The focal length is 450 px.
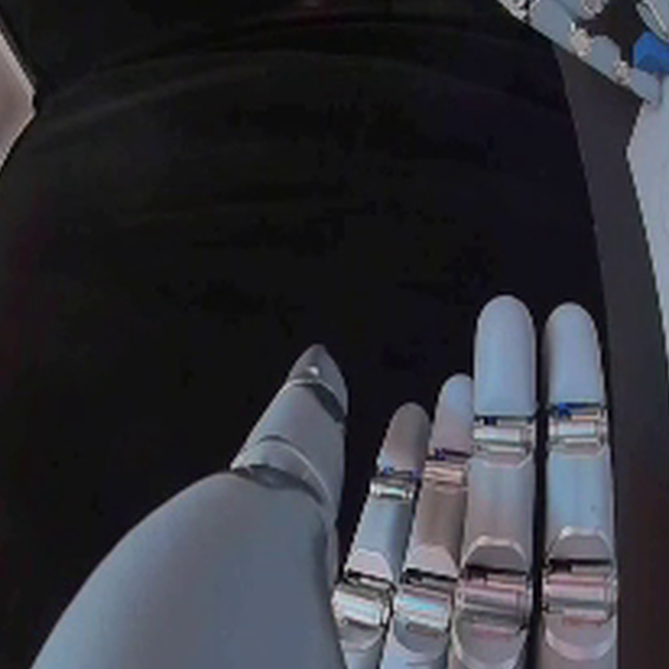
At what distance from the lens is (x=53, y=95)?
1.473 meters

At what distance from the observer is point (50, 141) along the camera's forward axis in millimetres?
1259

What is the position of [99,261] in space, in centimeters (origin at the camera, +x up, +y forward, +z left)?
(15.0, 87.9, 49.4)

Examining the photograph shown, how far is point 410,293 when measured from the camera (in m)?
0.684

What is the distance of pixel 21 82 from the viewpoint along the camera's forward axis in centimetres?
137.8

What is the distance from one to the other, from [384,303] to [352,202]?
0.640ft

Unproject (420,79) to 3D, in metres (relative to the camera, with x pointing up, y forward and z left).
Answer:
(0.459, 0.958, -0.194)

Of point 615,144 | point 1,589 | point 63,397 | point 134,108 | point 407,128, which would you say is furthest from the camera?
point 134,108

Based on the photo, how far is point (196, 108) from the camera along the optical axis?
3.565ft

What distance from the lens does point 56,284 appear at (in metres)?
0.882

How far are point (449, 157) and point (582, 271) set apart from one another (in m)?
0.293

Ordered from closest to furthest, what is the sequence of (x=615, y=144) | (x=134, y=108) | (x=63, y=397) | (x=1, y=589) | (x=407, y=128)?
(x=615, y=144) < (x=1, y=589) < (x=63, y=397) < (x=407, y=128) < (x=134, y=108)

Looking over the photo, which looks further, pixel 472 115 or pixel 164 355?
pixel 472 115

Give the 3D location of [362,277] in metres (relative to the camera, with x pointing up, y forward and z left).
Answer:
(0.073, 0.714, -0.044)

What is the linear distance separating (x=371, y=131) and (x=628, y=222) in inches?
25.52

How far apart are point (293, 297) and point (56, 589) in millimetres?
534

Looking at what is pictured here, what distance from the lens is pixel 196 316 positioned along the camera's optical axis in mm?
740

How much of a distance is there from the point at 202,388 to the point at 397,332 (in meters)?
0.303

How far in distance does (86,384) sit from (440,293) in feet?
2.013

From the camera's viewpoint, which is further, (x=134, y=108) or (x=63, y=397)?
(x=134, y=108)

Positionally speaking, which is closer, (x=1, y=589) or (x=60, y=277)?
(x=1, y=589)

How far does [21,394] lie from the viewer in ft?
2.451

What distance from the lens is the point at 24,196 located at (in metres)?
1.131
